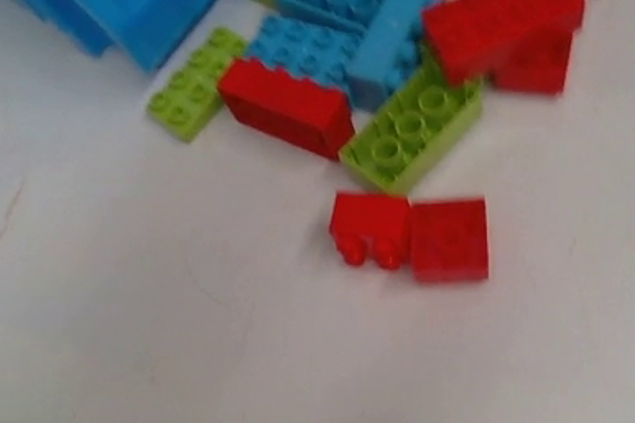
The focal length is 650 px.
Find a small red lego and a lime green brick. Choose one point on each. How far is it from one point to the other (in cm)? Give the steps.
Small red lego: pixel (370, 223), depth ≈ 27.1 cm
Lime green brick: pixel (188, 102), depth ≈ 34.2 cm
Offset in the image plane ≈ 11.6 cm
Depth offset = 34.2 - 27.1 = 7.1 cm
Total distance = sqrt(offset in the image plane^2 + depth offset^2) = sqrt(11.6^2 + 7.1^2) = 13.6 cm
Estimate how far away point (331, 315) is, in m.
0.29
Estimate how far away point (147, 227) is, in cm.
33.3
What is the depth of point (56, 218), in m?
0.35
